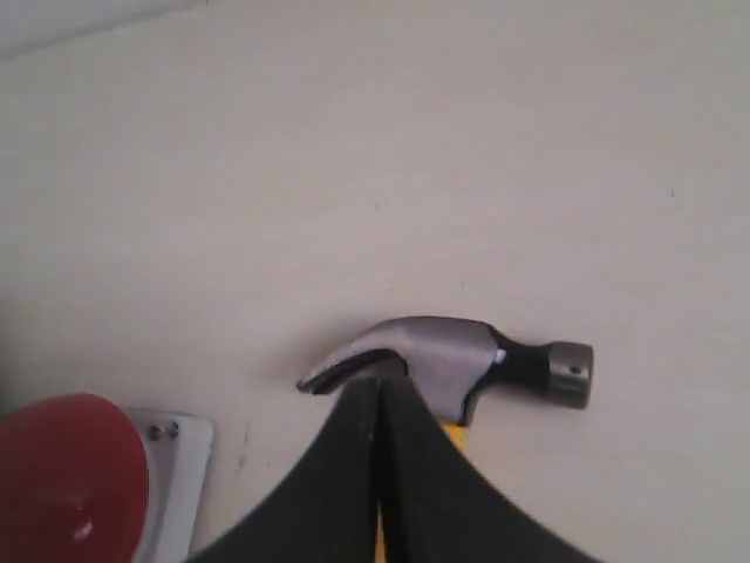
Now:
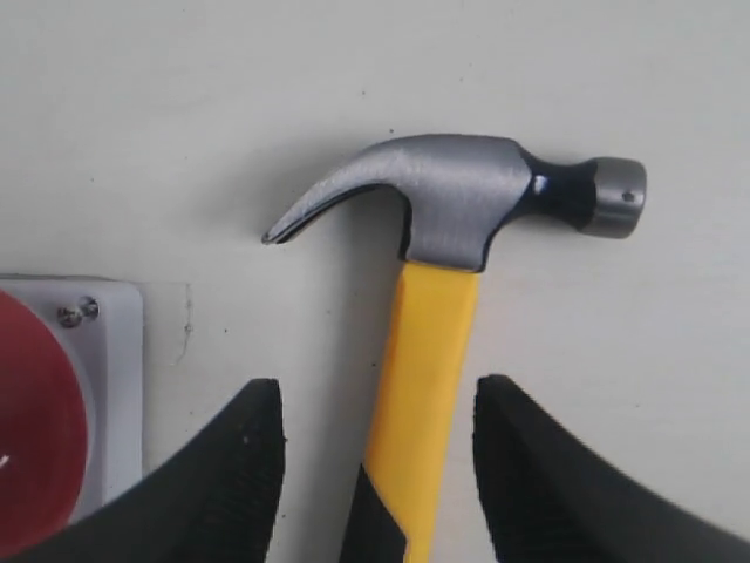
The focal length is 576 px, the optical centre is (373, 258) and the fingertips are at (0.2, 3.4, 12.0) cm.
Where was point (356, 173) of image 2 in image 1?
[370, 340]
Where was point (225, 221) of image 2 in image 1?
[276, 377]
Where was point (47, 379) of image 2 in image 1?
[129, 474]
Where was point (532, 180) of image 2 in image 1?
[496, 352]
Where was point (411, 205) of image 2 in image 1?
[408, 367]
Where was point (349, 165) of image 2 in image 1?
[365, 335]
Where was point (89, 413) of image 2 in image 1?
[151, 510]
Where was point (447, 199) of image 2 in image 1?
[434, 364]
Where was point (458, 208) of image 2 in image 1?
[443, 371]
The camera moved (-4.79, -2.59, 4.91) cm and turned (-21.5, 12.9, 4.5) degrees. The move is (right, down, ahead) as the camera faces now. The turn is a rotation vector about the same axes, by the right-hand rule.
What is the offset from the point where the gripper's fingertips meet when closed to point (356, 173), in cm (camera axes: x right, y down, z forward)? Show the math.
Same point in image 1: (370, 340)
Lens distortion: small
Without the rotation = (370, 340) rotated by (21.5, -12.9, -4.5) degrees = (233, 125)
Shift in x = 233 - 356 = -123 px
Pixels from centre = 233 - 373 = -140 px
Depth = (focal length * move right - pixels from centre * move ahead) / shift = (576 * (-4.79) - (-140) * 4.91) / (-123) = (-2759.04 - (-687.4)) / (-123) = -2071.64 / (-123) = 16.8 cm
Right of the camera = (x - centre x) * depth / focal length = (356 - 373) * 16.8 / 576 = -0.5 cm
Down from the camera = (y - centre y) * depth / focal length = (173 - 258) * 16.8 / 576 = -2.5 cm
Offset = (right, down, depth) - fingertips = (-0.5, -2.5, 16.8) - (0.2, 3.4, 12.0) = (-0.7, -5.9, 4.8) cm
Between the fingers? no
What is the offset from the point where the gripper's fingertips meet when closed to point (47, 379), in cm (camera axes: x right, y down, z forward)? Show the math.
Same point in image 1: (129, 474)
Lens distortion: small
Without the rotation = (129, 474) rotated by (21.5, -12.9, -4.5) degrees = (-6, 284)
Shift in y = 284 - 379 = -95 px
Pixels from centre = 284 - 258 = 26 px
Depth = (focal length * move down - pixels from centre * move ahead) / shift = (576 * (-2.59) - 26 * 4.91) / (-95) = (-1491.84 - 127.66) / (-95) = -1619.5 / (-95) = 17.0 cm
Right of the camera = (x - centre x) * depth / focal length = (47 - 373) * 17.0 / 576 = -9.6 cm
Down from the camera = (y - centre y) * depth / focal length = (379 - 258) * 17.0 / 576 = 3.6 cm
Offset = (right, down, depth) - fingertips = (-9.6, 3.6, 17.0) - (0.2, 3.4, 12.0) = (-9.8, 0.2, 5.0) cm
Between the fingers? no
